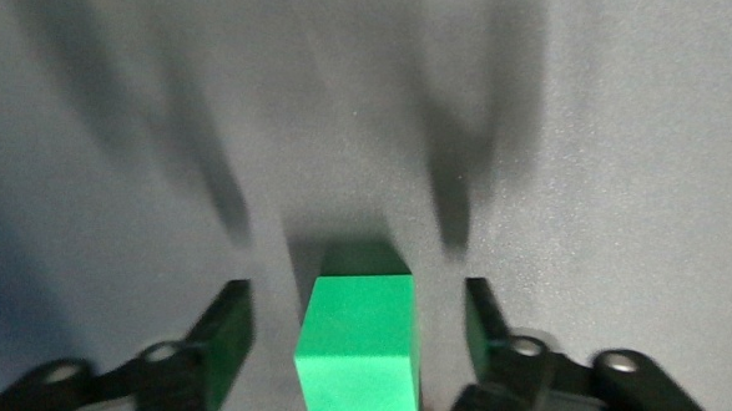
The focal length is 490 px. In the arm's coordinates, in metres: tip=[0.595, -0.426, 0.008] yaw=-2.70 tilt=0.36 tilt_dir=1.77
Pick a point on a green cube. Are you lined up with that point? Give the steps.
Green cube: pixel (356, 359)
Going straight down, the gripper lands at: (358, 319)
Offset right in the picture ~ 0.004 m
Offset up in the picture ~ 0.013 m, after correcting for the viewing angle (in raw pixels, the point is below the landing spot)
Picture right, in the arm's axes = (cos(yaw), sin(yaw)) = (cos(-2.70), sin(-2.70)) = (-0.904, -0.427)
Picture up, in the arm's axes = (-sin(yaw), cos(yaw)) = (0.427, -0.904)
Move = offset right * picture right + offset up * picture up = 0.004 * (-0.904, -0.427) + 0.013 * (0.427, -0.904) = (0.002, -0.013) m
Goal = tip + move = (0.595, -0.426) + (0.002, -0.013) = (0.597, -0.439) m
Distance to move = sqrt(0.002**2 + (-0.013)**2) = 0.013 m
Lined up (within 0.02 m)? 0.013 < 0.02, so yes
